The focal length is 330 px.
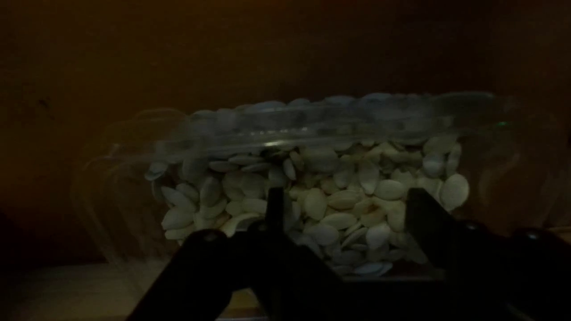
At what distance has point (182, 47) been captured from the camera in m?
0.157

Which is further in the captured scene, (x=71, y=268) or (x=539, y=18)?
(x=71, y=268)

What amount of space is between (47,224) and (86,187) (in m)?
0.052

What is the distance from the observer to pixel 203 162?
0.166m

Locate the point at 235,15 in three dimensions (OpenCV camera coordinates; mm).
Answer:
(-24, -67, 148)

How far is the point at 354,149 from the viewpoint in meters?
0.164

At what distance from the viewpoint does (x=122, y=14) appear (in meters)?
0.148

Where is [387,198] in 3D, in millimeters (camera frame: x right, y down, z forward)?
(51, 18, 169)

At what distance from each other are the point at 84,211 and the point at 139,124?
8.8cm

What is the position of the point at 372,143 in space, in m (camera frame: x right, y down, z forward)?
(0.042, -0.010, 0.161)

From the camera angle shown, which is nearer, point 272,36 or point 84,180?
point 272,36

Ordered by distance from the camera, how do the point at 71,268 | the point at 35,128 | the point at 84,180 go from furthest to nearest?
the point at 71,268 → the point at 84,180 → the point at 35,128

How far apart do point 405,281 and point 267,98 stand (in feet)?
0.369

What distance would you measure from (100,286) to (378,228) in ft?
0.646

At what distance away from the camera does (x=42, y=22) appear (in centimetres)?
15.1

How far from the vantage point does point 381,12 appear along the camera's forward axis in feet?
0.480

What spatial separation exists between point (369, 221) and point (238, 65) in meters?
0.104

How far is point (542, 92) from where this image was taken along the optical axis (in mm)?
167

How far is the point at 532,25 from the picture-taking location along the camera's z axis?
14.8 cm

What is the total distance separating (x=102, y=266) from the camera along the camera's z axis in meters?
0.246

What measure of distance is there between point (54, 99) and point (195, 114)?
74 millimetres

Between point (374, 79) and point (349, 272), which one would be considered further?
point (349, 272)

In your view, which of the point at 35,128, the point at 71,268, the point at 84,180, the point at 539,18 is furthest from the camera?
the point at 71,268
